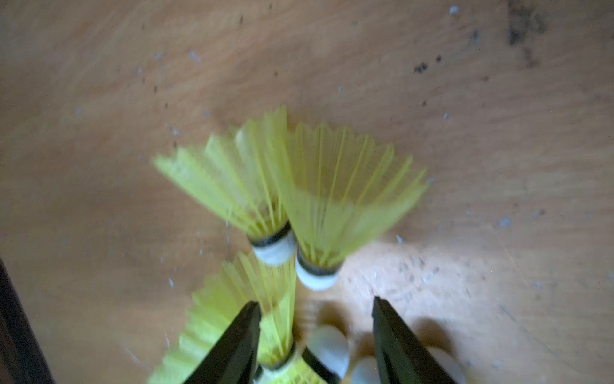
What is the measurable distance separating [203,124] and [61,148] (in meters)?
0.181

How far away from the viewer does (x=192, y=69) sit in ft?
0.451

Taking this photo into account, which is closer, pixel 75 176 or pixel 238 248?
pixel 238 248

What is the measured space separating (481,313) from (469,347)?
20 mm

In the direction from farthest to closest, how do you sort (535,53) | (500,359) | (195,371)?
(500,359) → (535,53) → (195,371)

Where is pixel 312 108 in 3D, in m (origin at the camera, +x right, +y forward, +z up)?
(0.003, 0.116, 0.042)

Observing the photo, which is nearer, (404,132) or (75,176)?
(404,132)

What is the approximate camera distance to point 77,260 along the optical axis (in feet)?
0.798

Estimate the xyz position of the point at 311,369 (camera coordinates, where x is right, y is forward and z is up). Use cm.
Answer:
(0.2, 12.5, -9.7)

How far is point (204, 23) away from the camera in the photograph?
128mm

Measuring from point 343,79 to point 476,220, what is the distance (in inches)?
3.53

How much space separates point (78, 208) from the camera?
0.219 m

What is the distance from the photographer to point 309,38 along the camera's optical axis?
0.110 meters

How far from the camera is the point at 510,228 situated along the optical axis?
0.097 m

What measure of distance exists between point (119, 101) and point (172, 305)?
0.166 meters

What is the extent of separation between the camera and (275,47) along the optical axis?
117mm

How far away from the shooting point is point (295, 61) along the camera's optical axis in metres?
0.115

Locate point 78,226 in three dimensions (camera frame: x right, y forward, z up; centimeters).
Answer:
(-24.2, 22.6, -3.4)

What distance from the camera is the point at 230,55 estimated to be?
0.415 ft

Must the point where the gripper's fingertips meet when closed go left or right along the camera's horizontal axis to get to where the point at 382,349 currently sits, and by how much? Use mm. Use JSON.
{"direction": "right", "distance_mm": 31}

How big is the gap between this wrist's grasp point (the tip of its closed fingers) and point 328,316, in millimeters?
54

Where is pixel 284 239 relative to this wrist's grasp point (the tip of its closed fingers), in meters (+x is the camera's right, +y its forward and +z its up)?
(-0.013, 0.015, 0.027)

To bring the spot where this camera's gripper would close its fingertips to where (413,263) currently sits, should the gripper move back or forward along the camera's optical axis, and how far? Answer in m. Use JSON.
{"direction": "forward", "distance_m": 0.020}

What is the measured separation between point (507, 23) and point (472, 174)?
0.056 m

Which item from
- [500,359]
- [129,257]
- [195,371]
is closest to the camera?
[195,371]

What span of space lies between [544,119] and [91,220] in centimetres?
34.3

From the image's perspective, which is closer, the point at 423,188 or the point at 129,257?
the point at 423,188
